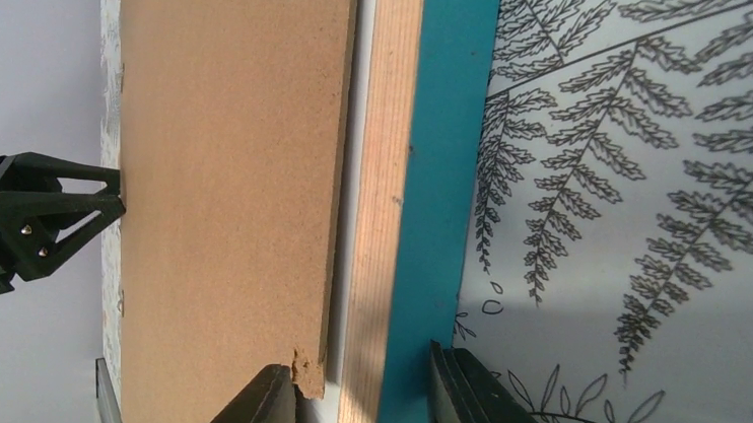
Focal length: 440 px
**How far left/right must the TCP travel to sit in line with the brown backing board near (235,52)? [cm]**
left 4.7

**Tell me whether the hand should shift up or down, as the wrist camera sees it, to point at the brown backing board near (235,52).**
up

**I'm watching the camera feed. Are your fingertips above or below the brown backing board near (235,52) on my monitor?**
below

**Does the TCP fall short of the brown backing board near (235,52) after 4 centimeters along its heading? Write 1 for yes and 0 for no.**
1

